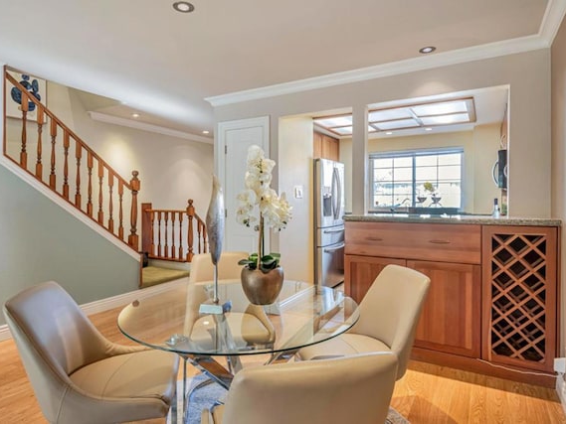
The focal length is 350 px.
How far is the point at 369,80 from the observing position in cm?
318

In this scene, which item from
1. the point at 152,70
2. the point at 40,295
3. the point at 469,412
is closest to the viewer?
the point at 40,295

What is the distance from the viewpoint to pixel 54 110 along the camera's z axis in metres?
4.63

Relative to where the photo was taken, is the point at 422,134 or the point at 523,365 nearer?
the point at 523,365

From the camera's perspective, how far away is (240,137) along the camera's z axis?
155 inches

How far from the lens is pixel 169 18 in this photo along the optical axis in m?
2.28

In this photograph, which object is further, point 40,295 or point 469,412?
point 469,412

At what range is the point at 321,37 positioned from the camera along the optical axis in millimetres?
2513

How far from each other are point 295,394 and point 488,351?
2.24 meters

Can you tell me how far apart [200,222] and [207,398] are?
3328mm

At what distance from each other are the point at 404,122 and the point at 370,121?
53 centimetres

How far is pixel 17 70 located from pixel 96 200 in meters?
2.12

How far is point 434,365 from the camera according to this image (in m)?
2.60

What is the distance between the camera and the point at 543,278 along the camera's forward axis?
2.28 metres

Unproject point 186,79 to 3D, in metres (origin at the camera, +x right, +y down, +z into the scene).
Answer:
(-0.93, -1.28, 3.43)

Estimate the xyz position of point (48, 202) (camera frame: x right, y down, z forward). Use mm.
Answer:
(-2345, -100, 3562)

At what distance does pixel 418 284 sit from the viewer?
5.62ft

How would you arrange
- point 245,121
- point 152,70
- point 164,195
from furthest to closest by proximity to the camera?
1. point 164,195
2. point 245,121
3. point 152,70

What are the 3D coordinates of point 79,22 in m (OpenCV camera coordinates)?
(-1.34, -1.25, 2.35)

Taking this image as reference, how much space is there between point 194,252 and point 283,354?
167 inches

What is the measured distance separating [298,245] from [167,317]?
246cm

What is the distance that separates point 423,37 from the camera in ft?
8.21

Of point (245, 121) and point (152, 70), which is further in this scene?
point (245, 121)
